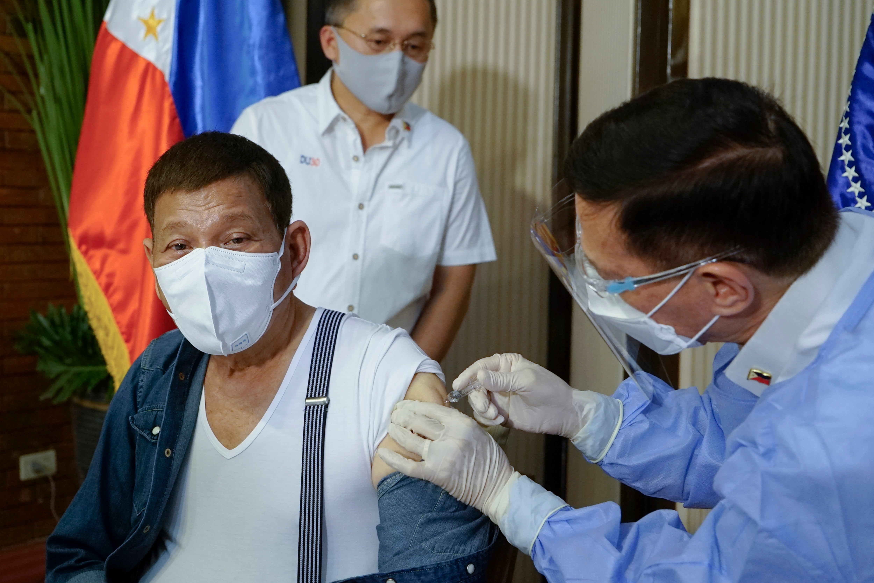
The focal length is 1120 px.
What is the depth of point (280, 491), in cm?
114.5
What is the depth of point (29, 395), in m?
2.155
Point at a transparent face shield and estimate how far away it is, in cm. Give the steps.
Location: (597, 288)
Edges: (543, 211), (663, 370)
Span in the image = √((663 − 543)² + (370 − 211)²) = 199 px
True span ≈ 19.5 cm
Depth = focal length × true span / span in the image = 1120 × 19.5 / 199 = 109.7 cm
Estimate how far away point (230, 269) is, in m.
1.160
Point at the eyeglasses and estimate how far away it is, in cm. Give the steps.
Location: (391, 44)
Edges: (334, 27), (432, 50)
Span in the image = √((432 − 334)² + (50 − 27)²) = 101 px
True span ≈ 14.1 cm
Depth = focal length × true span / span in the image = 1120 × 14.1 / 101 = 156.4 cm
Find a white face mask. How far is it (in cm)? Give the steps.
Location: (221, 297)
Edges: (167, 302), (296, 283)
Span in the image = √((296 − 167)² + (302 − 283)²) = 130 px
True span ≈ 13.5 cm
Depth = focal length × true span / span in the image = 1120 × 13.5 / 130 = 116.3 cm
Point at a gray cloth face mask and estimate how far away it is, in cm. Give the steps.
Location: (378, 77)
Edges: (335, 61), (413, 91)
Span in the image = √((413 − 335)² + (91 − 61)²) = 84 px
True span ≈ 11.9 cm
Depth = focal length × true span / span in the image = 1120 × 11.9 / 84 = 158.7 cm
